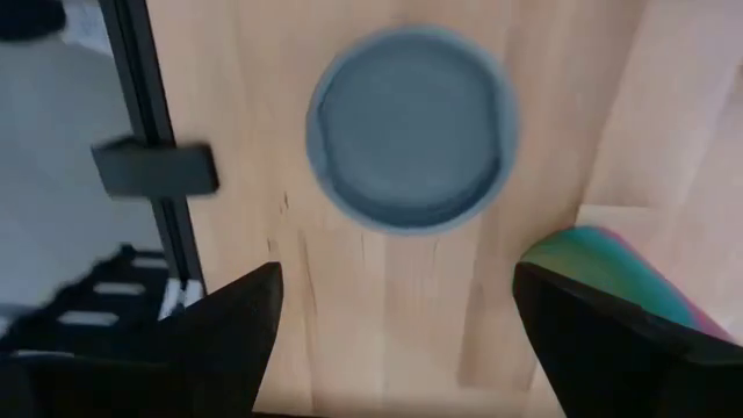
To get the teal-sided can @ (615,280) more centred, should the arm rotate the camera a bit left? No.
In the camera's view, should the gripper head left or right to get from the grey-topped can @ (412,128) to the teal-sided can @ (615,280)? Right.
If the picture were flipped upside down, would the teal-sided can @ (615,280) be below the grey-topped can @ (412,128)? No.
